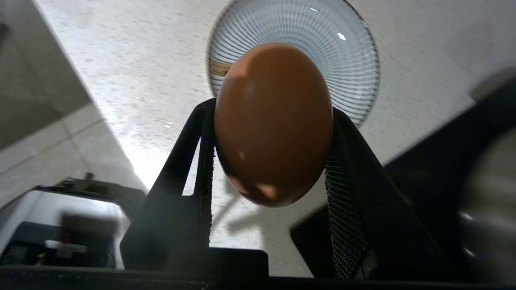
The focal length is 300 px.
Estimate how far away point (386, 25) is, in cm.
35.5
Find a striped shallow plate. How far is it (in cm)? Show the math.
Position in the image: (294, 30)
Edges: (212, 28), (380, 63)
Size in pixels = √((380 − 212)² + (63 − 28)²) = 172 px
Actual size ≈ 18.0 cm
Depth = focal length × actual size / size in pixels = 300 × 18.0 / 172 = 31.4 cm
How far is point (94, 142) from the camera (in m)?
1.078
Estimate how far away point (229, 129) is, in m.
0.094
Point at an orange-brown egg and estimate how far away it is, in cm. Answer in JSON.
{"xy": [274, 121], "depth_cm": 8.8}
